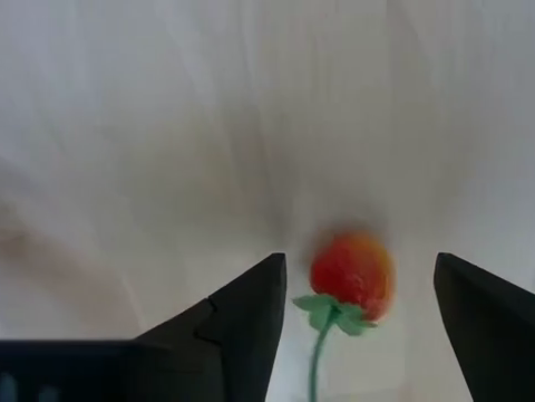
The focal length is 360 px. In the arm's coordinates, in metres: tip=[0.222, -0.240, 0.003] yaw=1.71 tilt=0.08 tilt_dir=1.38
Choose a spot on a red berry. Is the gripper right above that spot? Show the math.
Red berry: at (351, 274)
Going straight down, the gripper lands at: (352, 268)
Offset right in the picture ≈ 0.000 m
Offset up in the picture ≈ -0.001 m
Picture right, in the arm's axes = (cos(yaw), sin(yaw)) = (cos(1.71), sin(1.71)) = (-0.139, 0.990)
Picture up, in the arm's axes = (-sin(yaw), cos(yaw)) = (-0.990, -0.139)
Move = offset right * picture right + offset up * picture up = 0.000 * (-0.139, 0.990) + (-0.001) * (-0.990, -0.139) = (0.001, 0.000) m
Goal = tip + move = (0.222, -0.240) + (0.001, 0.000) = (0.223, -0.240) m
Distance to move = sqrt(0.001^2 + 0.000^2) = 0.001 m
Lined up (within 0.02 m)? 0.001 < 0.02, so yes
